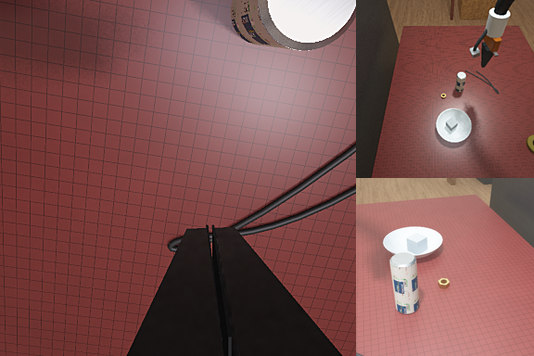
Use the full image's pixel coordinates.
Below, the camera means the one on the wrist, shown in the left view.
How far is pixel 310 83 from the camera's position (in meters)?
0.320

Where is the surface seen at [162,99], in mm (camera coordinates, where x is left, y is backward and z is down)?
(14, -329, -71)

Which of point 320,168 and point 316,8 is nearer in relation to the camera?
point 316,8

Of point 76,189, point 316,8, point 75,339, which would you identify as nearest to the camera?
point 316,8

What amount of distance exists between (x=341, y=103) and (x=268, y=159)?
0.271 ft

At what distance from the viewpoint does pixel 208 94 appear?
32.7 centimetres

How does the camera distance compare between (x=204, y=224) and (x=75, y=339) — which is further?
(x=75, y=339)

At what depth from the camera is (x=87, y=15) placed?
306 millimetres

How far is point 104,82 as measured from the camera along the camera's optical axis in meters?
0.325

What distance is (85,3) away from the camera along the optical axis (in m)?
0.302

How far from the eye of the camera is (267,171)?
0.352 meters

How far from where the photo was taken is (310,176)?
34.9cm

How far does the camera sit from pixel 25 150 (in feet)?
1.151

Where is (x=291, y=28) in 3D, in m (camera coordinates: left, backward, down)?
(-0.058, -0.181, -0.076)

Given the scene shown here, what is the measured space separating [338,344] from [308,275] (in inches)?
4.36

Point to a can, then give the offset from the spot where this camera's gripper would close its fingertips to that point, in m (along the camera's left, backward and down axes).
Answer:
(293,21), offset (-0.049, -0.075, -0.099)

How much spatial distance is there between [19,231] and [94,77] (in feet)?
0.595

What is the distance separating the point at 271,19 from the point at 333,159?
202 millimetres
